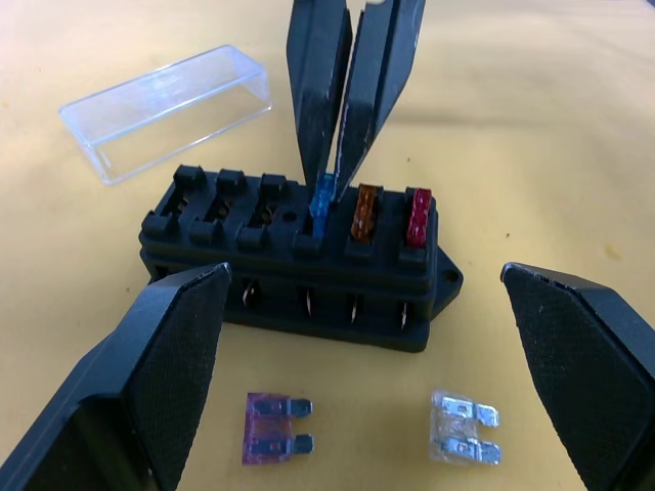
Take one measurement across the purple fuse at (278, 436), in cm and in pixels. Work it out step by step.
True span ≈ 1.8 cm
Endpoints: (278, 394), (278, 461)
Span in the image = 461 - 394 = 67 px
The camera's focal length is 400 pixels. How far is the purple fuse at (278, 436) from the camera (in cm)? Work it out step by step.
Depth = focal length * true span / span in the image = 400 * 1.8 / 67 = 10.7 cm
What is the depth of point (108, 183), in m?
0.187
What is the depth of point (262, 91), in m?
0.221
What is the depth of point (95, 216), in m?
0.176
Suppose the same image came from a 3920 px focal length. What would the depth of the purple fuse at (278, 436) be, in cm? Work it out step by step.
Depth = focal length * true span / span in the image = 3920 * 1.8 / 67 = 105.3 cm
